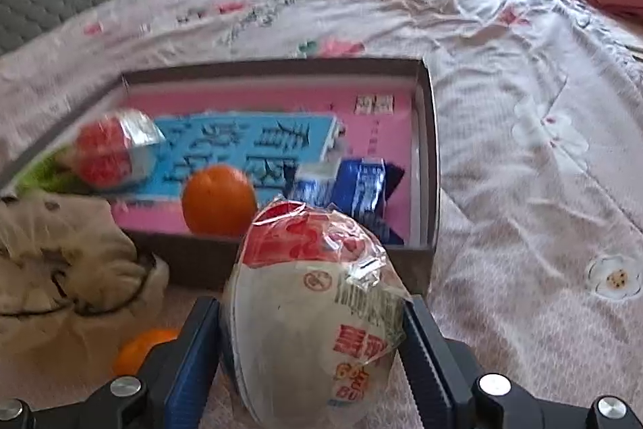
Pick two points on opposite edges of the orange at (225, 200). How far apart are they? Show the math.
True size ≈ 3.9 cm
Opposite edges: (181, 200), (256, 200)
Size in pixels = 256 − 181 = 75 px
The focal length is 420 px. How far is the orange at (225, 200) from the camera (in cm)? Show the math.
Distance from the camera = focal length × true size / size in pixels = 420 × 3.9 / 75 = 21.8 cm
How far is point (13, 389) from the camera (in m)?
0.15
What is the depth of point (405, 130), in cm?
28.9
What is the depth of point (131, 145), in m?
0.24
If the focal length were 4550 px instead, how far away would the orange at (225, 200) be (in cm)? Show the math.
Distance from the camera = focal length × true size / size in pixels = 4550 × 3.9 / 75 = 236.6 cm
